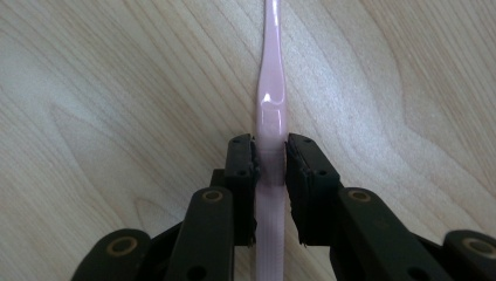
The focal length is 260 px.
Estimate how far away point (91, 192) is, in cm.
12.0
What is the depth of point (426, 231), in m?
0.119
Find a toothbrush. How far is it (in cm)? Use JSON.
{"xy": [270, 100], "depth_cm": 11.0}
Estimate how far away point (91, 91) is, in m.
0.114
